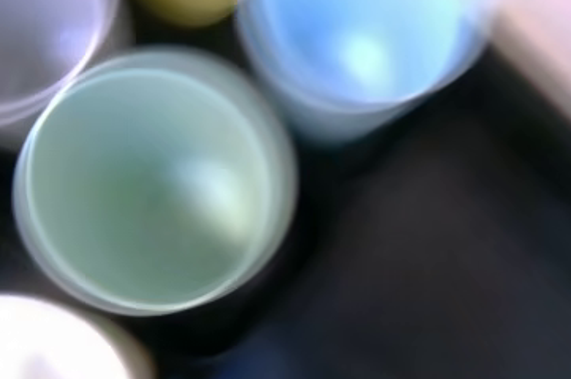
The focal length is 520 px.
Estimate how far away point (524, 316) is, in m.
0.252
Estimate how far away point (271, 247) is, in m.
0.142
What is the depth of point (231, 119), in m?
0.145
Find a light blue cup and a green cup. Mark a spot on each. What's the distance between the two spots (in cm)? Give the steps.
Light blue cup: at (361, 35), depth: about 16.7 cm
Green cup: at (151, 131), depth: about 16.7 cm
Offset in the image plane: about 7.5 cm
Depth offset = 16.7 - 16.7 = 0.0 cm
Total distance = sqrt(offset in the image plane^2 + depth offset^2) = sqrt(7.5^2 + 0.0^2) = 7.5 cm
